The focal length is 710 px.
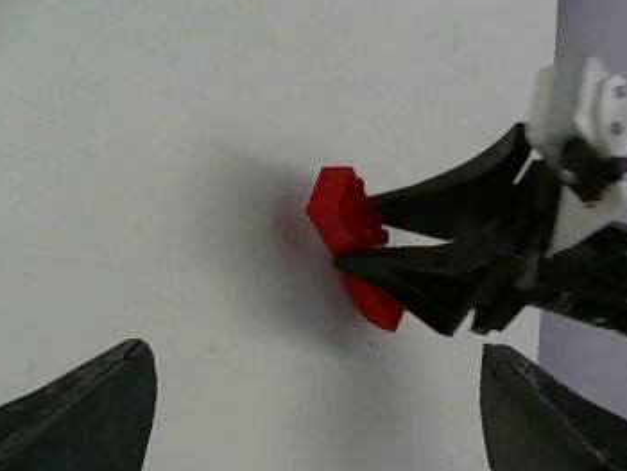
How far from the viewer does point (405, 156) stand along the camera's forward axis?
1.738 feet

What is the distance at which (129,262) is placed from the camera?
31.8cm

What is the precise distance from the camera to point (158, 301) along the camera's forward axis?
0.332 metres

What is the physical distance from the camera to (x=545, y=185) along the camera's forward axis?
32.5cm

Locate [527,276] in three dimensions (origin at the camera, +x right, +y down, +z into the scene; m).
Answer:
(0.098, 0.019, 0.318)

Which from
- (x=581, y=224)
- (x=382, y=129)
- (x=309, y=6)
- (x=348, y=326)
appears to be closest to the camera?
(x=581, y=224)

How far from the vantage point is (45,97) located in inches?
11.20

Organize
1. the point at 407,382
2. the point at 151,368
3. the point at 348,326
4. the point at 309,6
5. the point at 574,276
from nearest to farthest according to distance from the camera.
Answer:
the point at 151,368 < the point at 574,276 < the point at 309,6 < the point at 348,326 < the point at 407,382

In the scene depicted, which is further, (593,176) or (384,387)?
(384,387)

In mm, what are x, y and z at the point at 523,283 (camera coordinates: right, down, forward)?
(97, 23, 320)

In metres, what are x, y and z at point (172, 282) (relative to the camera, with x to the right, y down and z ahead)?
(-0.067, 0.023, 0.340)

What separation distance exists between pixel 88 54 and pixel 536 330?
2.101ft

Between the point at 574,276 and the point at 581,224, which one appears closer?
the point at 581,224

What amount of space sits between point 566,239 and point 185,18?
0.207 m

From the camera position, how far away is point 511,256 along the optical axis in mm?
316

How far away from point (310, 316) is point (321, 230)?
6.3 cm

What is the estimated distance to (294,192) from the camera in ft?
1.368

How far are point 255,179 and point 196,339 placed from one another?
9.4 centimetres

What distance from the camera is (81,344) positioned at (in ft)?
0.975

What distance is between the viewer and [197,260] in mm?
353

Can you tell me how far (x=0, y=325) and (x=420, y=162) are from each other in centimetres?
35.5

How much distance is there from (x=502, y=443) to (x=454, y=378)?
1.655ft
